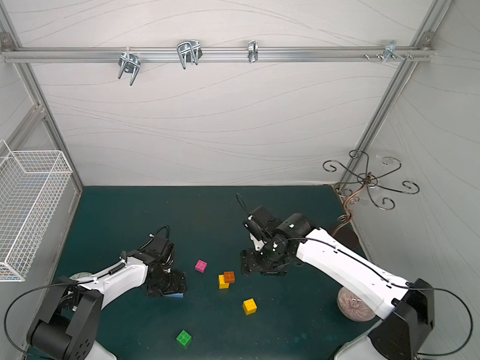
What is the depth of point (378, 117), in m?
0.989
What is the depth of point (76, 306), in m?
0.500
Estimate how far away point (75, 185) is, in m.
1.224
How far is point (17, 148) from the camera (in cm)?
80.3
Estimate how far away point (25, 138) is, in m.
0.838
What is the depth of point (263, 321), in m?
0.867
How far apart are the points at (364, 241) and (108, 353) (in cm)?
101.9
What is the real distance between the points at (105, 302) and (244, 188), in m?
0.860
